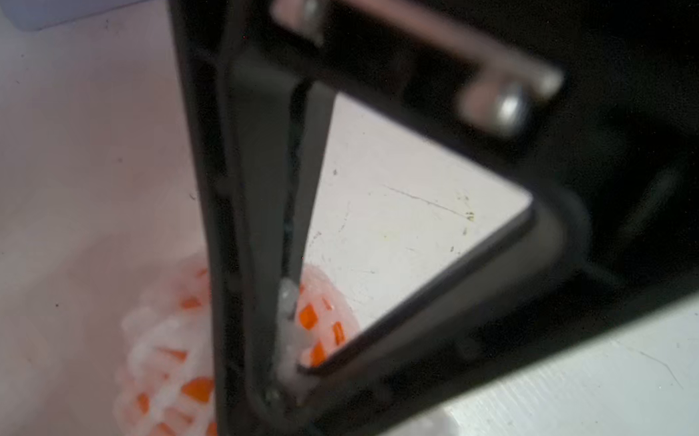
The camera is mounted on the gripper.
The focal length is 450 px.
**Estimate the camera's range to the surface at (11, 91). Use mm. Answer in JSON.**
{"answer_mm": 152}

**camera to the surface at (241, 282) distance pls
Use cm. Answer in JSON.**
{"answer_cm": 6.6}

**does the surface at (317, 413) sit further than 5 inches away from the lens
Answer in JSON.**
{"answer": false}

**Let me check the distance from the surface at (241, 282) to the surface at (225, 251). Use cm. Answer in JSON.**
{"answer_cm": 0.5}

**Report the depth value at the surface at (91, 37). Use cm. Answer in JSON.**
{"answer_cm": 17.1}

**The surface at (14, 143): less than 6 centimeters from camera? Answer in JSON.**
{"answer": false}

